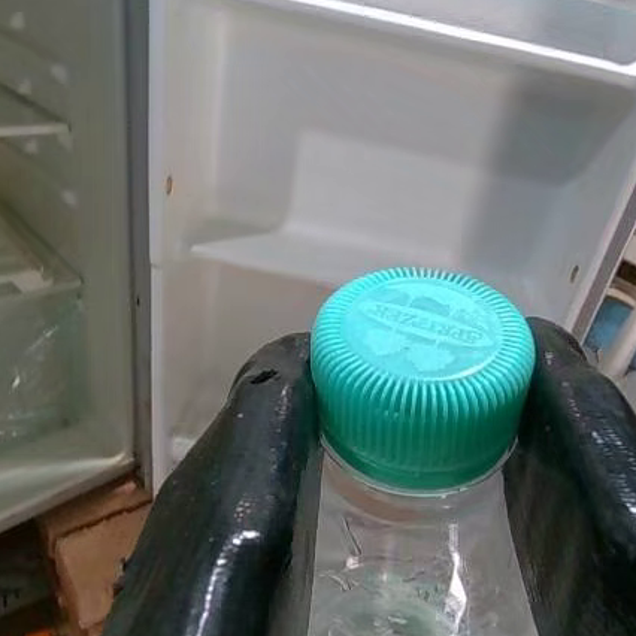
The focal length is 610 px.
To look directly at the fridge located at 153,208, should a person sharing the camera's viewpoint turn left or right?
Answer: Left
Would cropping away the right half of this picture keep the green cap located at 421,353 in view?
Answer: No
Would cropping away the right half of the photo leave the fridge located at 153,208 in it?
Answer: Yes
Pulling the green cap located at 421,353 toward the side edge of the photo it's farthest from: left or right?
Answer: Left
